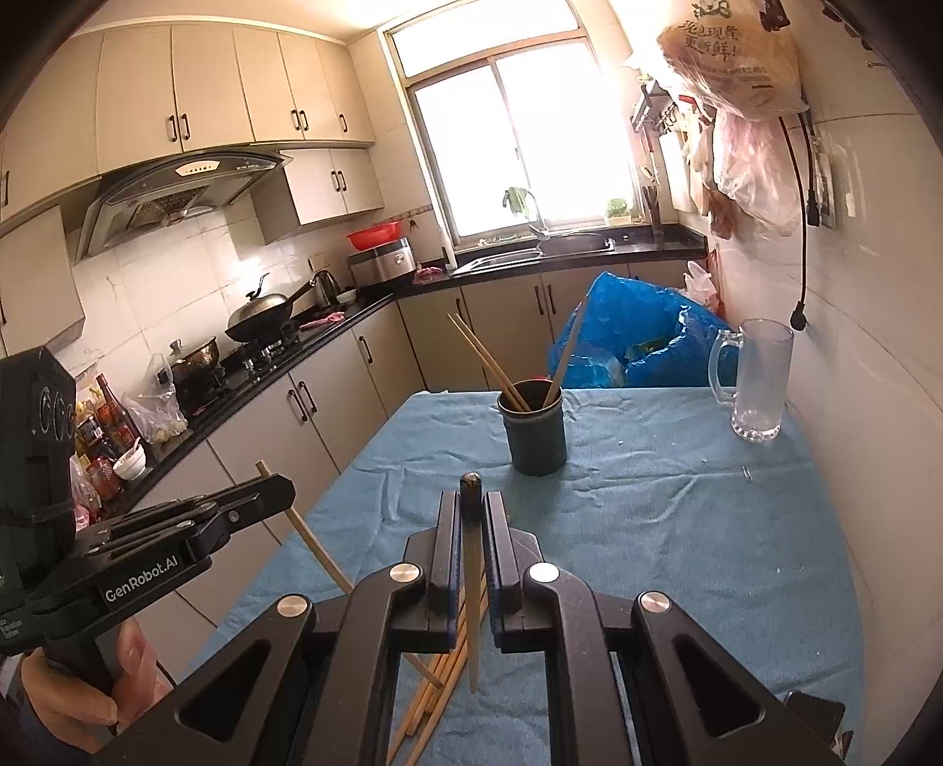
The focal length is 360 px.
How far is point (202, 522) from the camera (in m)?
0.11
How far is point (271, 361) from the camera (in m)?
1.17
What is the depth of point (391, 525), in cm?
44.2
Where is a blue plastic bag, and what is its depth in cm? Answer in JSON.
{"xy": [656, 333], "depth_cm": 76.6}
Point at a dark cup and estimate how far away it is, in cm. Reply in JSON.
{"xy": [535, 435], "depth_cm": 42.3}
